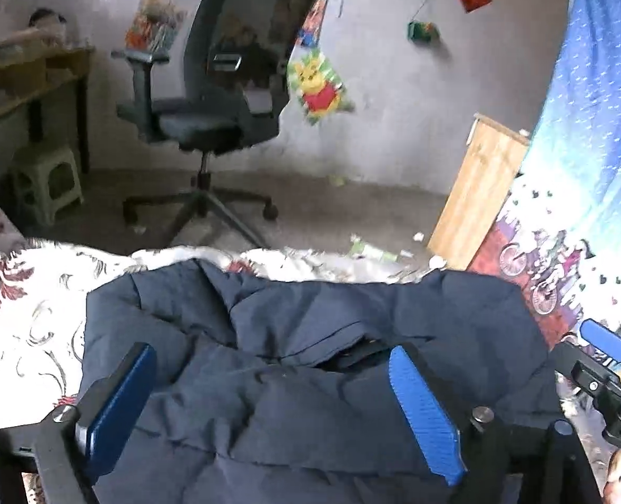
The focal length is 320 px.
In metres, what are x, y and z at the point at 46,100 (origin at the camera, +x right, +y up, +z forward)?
(-1.340, 0.814, 1.116)

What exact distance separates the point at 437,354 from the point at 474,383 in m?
0.049

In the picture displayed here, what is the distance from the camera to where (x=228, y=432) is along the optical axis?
0.584ft

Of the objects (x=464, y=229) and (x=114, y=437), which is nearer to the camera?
(x=114, y=437)

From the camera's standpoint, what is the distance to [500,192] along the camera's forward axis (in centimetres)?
115.3

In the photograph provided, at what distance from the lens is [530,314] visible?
0.351 meters

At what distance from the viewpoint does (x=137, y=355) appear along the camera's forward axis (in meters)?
0.090

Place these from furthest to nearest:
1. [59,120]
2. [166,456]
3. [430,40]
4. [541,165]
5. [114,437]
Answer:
[430,40]
[59,120]
[541,165]
[166,456]
[114,437]

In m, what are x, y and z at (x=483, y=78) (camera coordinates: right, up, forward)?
(1.281, 1.232, 1.838)

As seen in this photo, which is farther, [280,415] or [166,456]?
[280,415]

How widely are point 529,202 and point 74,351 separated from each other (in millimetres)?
1132

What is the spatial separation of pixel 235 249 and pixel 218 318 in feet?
3.093

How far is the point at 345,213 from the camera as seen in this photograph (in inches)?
65.19

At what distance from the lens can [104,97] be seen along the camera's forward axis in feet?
4.165

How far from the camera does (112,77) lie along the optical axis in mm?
1226

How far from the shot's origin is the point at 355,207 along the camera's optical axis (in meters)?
1.759

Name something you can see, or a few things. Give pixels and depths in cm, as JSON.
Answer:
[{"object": "dark blue padded jacket", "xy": [295, 410], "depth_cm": 19.6}]

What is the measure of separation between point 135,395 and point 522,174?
1087 mm
